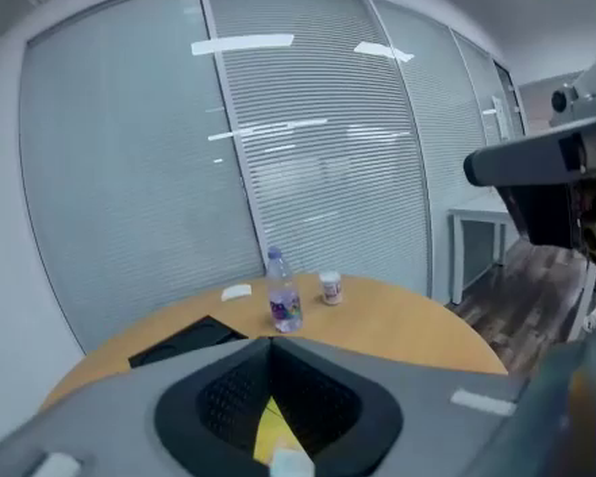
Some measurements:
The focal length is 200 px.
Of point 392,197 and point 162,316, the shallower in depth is point 162,316.
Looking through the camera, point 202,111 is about 0.750 metres away.
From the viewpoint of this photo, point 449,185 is 1.334 metres away.
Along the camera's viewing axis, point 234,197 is 0.858 metres out.
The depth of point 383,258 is 1.186 metres.
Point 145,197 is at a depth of 0.715 metres.
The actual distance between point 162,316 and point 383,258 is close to 1.161 metres.
